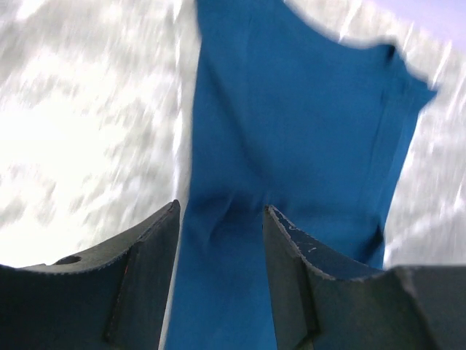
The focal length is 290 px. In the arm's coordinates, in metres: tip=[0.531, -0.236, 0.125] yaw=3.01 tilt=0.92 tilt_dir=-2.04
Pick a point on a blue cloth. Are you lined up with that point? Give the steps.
Blue cloth: pixel (304, 120)
Where the gripper would land if lowered straight down: (177, 193)
Error right in the image: about 0.121 m
Error up in the image: about 0.069 m
Image right, in the arm's axes = (cos(yaw), sin(yaw)) = (cos(3.01), sin(3.01)) = (-0.991, 0.131)
Image up, in the arm's axes = (-sin(yaw), cos(yaw)) = (-0.131, -0.991)
Move = error right * image right + error up * image up = 0.121 * (-0.991, 0.131) + 0.069 * (-0.131, -0.991) = (-0.129, -0.053) m
Target = tip + move = (0.531, -0.236) + (-0.129, -0.053) = (0.402, -0.289) m
Distance to move = sqrt((-0.129)^2 + (-0.053)^2) = 0.139 m
Lined up (within 0.02 m)? 0.139 >= 0.02, so no
